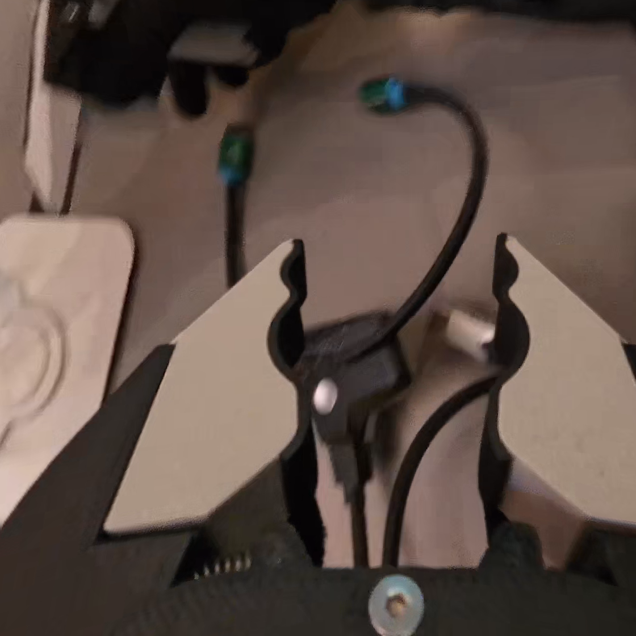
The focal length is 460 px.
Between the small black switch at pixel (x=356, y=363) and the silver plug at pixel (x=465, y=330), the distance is two inches.
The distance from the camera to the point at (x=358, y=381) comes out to nine inches.
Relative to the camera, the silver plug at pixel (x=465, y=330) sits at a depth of nine inches.
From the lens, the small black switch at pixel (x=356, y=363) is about nine inches away.
